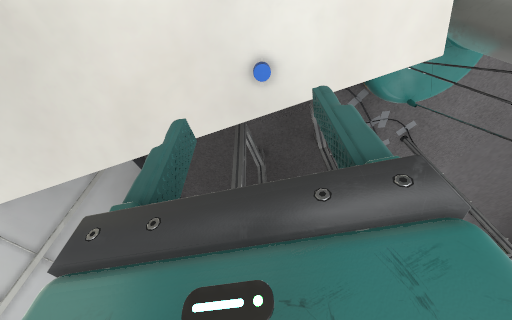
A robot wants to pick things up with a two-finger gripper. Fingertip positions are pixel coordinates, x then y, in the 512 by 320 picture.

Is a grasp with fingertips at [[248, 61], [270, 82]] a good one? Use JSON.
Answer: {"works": true}

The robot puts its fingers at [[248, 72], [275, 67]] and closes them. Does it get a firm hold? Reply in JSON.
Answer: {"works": true}

